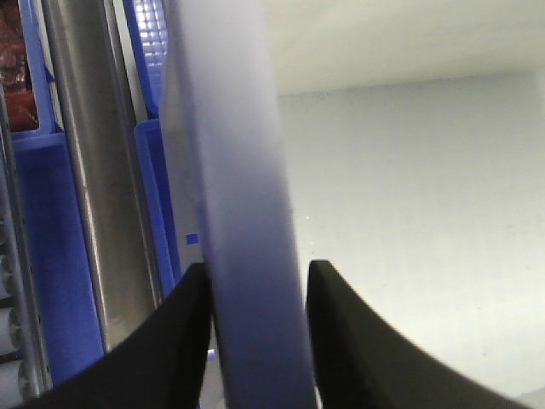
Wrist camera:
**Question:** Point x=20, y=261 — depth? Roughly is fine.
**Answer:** 26 cm

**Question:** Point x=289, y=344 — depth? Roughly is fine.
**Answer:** 8 cm

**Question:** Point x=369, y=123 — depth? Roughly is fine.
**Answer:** 31 cm

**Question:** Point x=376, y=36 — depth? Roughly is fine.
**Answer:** 22 cm

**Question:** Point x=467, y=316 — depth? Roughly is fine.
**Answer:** 31 cm

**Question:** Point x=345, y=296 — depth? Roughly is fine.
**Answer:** 10 cm

